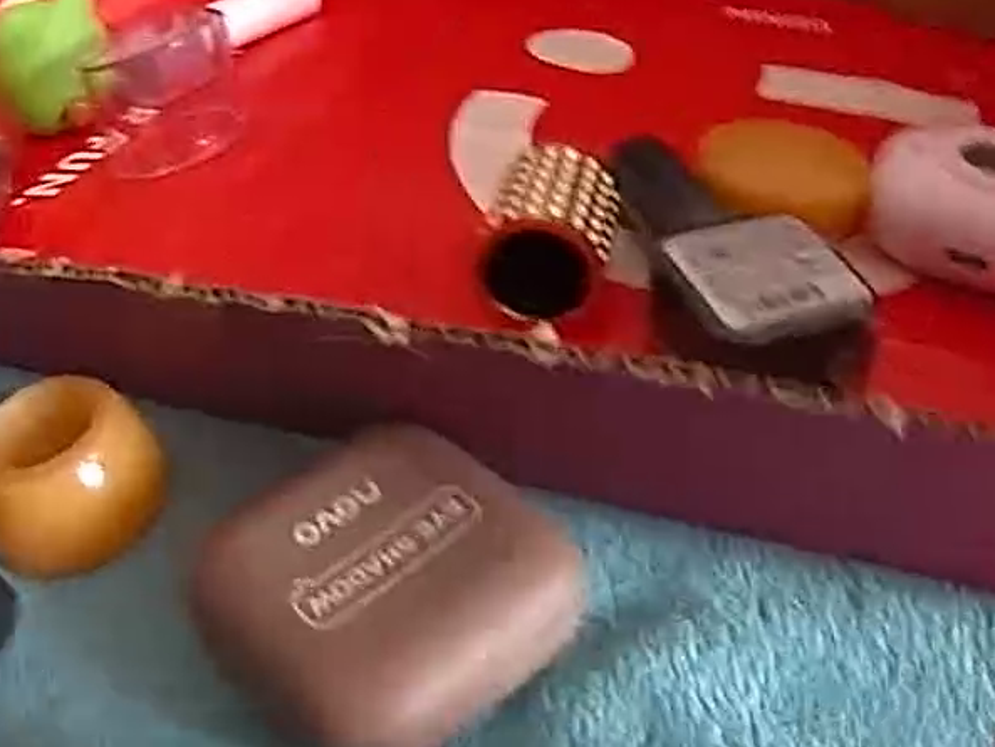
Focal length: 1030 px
For the brown eye shadow case, the width is 47mm.
